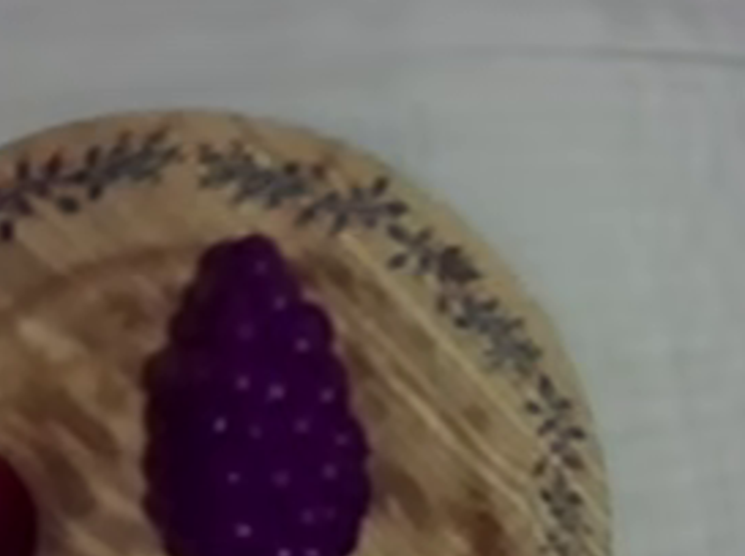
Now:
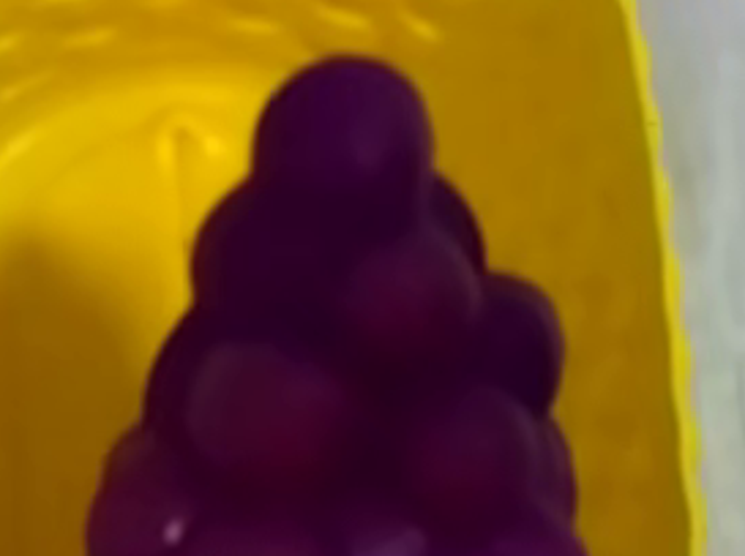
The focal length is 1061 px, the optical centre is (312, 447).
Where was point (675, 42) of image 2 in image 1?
out of view
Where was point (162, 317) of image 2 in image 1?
out of view
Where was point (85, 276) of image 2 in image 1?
out of view
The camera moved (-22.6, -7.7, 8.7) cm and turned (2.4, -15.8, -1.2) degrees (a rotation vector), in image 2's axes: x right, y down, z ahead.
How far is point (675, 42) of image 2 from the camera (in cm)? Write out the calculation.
Same point in image 1: out of view, so can't triangulate
Depth ≈ 30.9 cm
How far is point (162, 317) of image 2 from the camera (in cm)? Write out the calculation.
Same point in image 1: out of view, so can't triangulate
Depth ≈ 29.3 cm
